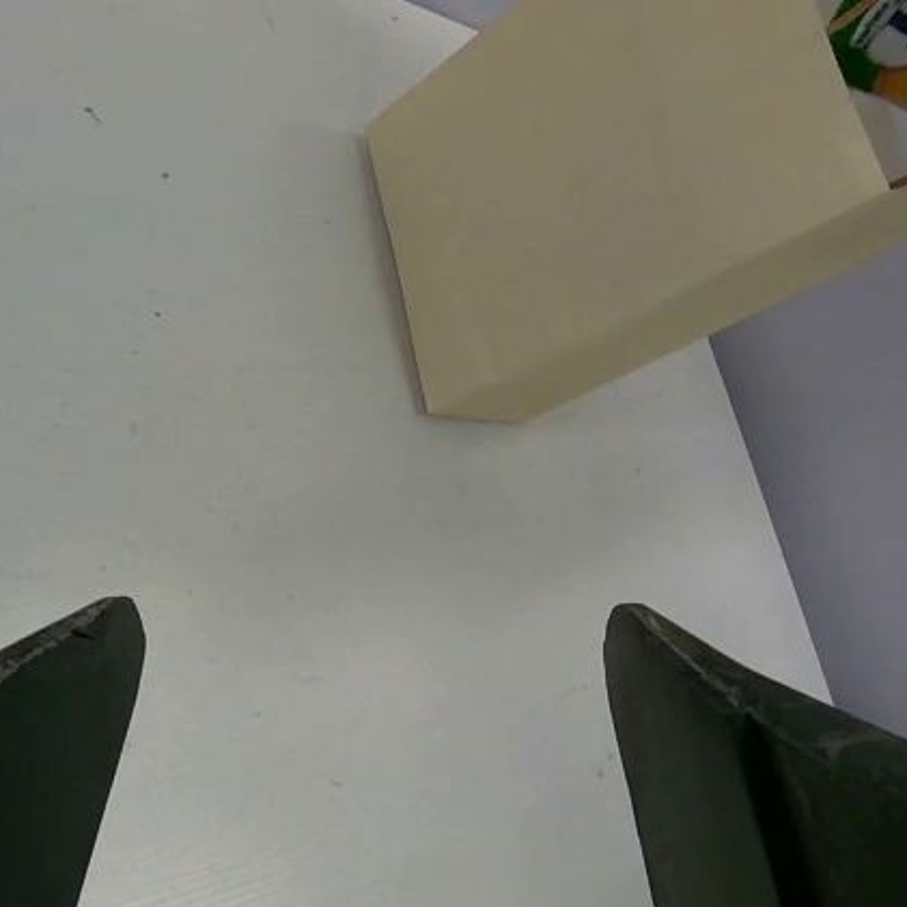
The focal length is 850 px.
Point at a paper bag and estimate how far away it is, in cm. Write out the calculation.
Position in the image: (623, 173)
Edges: (399, 268), (834, 65)
Span in pixels = sqrt((834 - 399)**2 + (268 - 65)**2) = 480 px
True span ~ 25.9 cm
Depth = focal length * true span / span in pixels = 850 * 25.9 / 480 = 45.9 cm
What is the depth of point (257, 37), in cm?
54.2
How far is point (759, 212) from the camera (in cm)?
38.1
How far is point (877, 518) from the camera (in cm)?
78.4
